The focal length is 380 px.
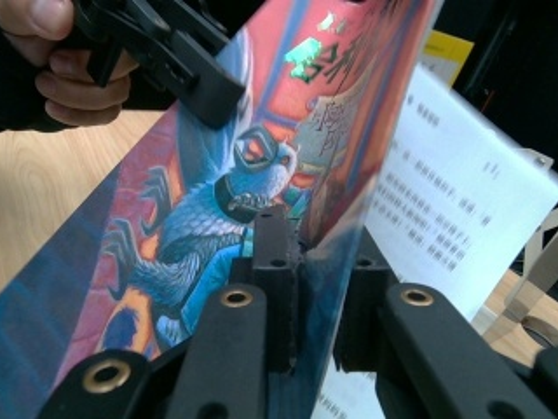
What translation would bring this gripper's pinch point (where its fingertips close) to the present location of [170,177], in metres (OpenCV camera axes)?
(-0.053, -0.020, 0.045)

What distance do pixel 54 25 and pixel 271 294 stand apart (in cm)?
17.0

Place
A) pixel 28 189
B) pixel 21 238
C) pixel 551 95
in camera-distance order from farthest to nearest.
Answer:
pixel 551 95
pixel 28 189
pixel 21 238

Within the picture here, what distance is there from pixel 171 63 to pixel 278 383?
134 mm

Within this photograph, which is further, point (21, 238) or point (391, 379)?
point (21, 238)

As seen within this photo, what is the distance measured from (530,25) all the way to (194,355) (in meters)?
2.17

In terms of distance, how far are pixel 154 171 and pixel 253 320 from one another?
112 millimetres

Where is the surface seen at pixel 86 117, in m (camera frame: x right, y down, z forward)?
(-0.115, -0.055, 0.224)

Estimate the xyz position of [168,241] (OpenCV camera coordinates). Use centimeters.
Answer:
(-4.4, 1.3, 15.1)

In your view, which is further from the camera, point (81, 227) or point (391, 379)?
point (81, 227)

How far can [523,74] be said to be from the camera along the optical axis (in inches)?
66.80

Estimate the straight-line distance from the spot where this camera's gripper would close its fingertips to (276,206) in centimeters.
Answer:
2.2

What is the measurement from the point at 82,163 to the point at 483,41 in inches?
76.79

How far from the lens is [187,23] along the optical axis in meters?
0.20

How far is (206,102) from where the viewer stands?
0.508 feet

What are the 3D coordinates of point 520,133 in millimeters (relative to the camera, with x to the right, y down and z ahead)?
(1053, -331, 1658)

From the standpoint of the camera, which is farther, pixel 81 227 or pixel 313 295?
pixel 81 227

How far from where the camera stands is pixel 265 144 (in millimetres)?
149

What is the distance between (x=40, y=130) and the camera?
0.25 metres

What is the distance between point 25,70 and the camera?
21.0cm

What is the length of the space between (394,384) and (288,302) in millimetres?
26

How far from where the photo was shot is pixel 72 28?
0.628 feet

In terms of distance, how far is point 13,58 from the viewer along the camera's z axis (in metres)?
0.20

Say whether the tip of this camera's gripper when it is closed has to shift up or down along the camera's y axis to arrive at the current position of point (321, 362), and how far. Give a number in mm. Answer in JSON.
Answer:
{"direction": "down", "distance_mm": 25}

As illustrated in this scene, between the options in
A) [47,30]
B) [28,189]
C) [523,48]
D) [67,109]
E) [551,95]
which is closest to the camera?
[47,30]

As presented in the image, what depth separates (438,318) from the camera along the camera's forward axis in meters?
0.07

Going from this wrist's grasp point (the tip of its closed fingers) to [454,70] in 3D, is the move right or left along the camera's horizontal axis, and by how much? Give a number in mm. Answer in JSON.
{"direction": "right", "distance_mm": 166}
